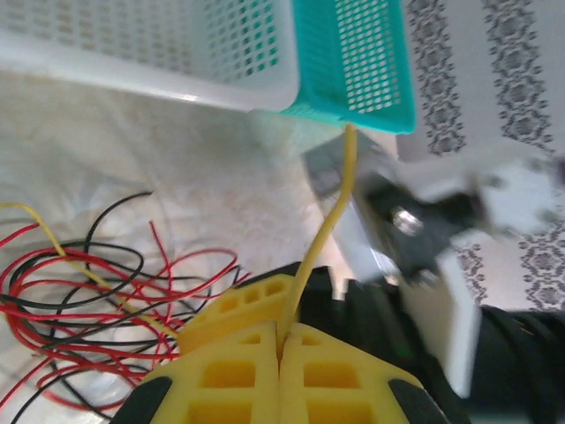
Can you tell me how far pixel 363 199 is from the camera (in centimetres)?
9.0

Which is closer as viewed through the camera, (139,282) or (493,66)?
(139,282)

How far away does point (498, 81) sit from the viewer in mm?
626

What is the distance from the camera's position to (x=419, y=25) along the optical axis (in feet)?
2.34

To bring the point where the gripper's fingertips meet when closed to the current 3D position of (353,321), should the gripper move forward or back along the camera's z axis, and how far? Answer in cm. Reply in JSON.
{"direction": "forward", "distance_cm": 3.6}

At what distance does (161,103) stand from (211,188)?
0.10 metres

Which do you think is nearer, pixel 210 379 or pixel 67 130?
pixel 210 379

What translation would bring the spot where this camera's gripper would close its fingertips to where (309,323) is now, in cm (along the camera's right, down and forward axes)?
(1.3, 1.2, 5.3)

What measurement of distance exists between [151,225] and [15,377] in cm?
14.4

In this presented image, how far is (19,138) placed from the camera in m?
0.25

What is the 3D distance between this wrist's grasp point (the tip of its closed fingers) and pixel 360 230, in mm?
38

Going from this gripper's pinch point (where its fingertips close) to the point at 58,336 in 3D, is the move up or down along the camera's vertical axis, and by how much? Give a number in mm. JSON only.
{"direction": "down", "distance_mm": 55}

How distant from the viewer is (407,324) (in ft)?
0.42

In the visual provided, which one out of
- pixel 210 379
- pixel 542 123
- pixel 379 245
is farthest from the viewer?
pixel 542 123

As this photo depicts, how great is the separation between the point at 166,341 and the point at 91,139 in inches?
7.31

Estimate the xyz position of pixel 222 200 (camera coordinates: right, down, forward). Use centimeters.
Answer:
(-5.9, -1.6, 37.4)

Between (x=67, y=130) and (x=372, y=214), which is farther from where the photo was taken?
(x=67, y=130)

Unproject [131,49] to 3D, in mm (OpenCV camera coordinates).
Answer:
(-131, -149, 312)

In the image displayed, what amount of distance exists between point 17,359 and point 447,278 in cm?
27.8

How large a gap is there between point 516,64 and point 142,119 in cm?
64.2

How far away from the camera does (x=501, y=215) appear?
0.08 meters

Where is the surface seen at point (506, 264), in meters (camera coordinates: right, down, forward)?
(0.425, 0.092, 0.637)

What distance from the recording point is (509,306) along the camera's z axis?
0.64m

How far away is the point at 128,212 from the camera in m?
0.30

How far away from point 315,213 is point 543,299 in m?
0.46

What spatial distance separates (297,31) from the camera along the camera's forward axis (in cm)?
32.7

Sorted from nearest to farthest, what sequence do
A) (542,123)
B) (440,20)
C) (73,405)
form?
1. (73,405)
2. (542,123)
3. (440,20)
